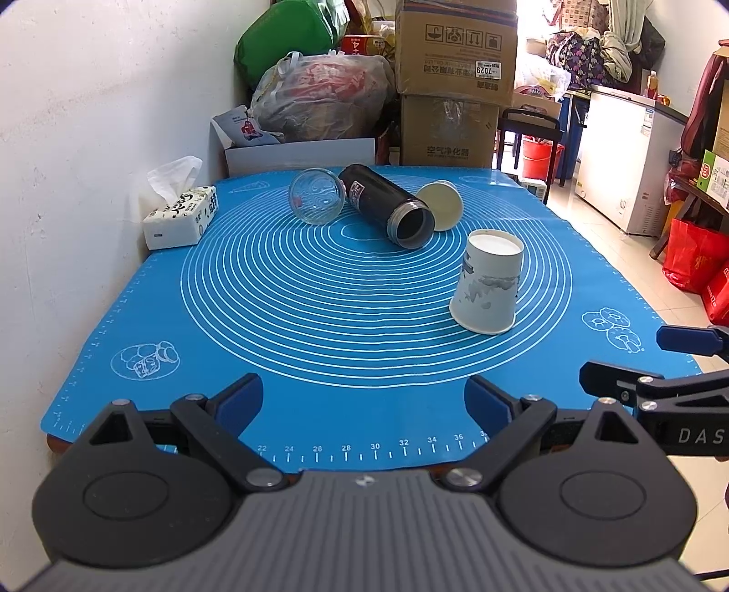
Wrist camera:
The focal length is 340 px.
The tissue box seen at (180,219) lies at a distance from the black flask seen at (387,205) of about 294 mm.
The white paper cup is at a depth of 276 mm.
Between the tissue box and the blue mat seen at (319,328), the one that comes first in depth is the blue mat.
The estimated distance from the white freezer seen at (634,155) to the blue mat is 2095 mm.
